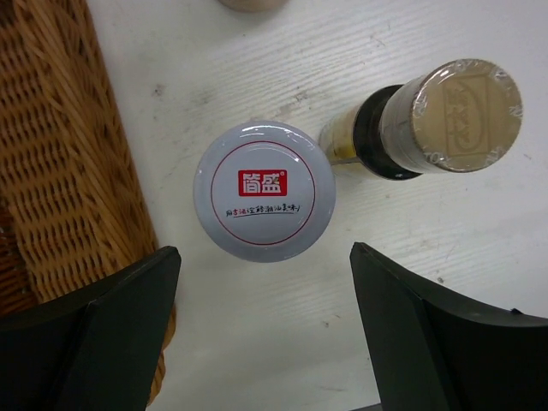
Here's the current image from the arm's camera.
Left or right of the gripper: the wicker tray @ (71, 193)?
Answer: Left.
For this frame, decide whether the end effector is aligned with the red label to within 1 cm.
Answer: Nope.
Robot, is the bottle @ (454, 120) under 4 cm from your finger tips?
Answer: Nope.
